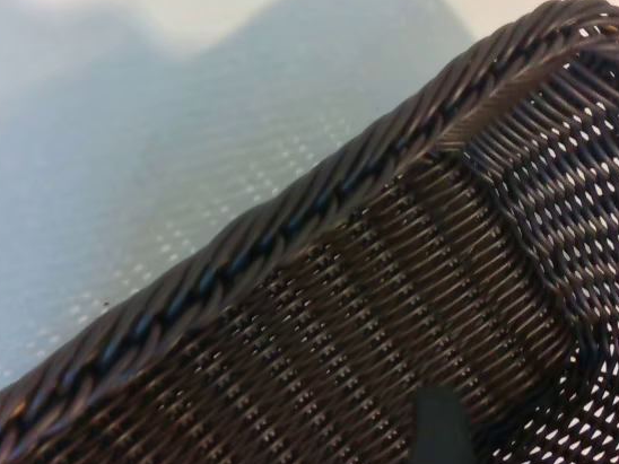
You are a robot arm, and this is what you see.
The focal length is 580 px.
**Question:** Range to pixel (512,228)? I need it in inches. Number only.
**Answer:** 11.6

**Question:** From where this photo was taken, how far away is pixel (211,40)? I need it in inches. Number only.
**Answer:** 9.8

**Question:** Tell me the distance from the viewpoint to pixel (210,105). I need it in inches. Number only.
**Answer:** 9.8

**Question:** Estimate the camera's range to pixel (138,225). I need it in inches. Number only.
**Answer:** 9.4

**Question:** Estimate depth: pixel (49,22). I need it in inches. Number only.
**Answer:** 9.0

